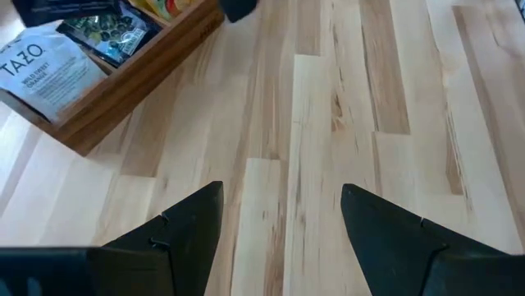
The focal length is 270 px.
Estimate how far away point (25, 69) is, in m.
0.222
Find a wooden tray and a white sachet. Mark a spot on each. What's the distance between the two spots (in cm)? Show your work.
Wooden tray: pixel (131, 78), depth ≈ 27.4 cm
White sachet: pixel (45, 70), depth ≈ 23.0 cm
Offset in the image plane ≈ 5.4 cm
Depth offset = 27.4 - 23.0 = 4.4 cm
Straight-line distance = √(offset in the image plane² + depth offset²) = √(5.4² + 4.4²) = 7.0 cm
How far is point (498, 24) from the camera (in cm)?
36.3
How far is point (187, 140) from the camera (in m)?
0.284
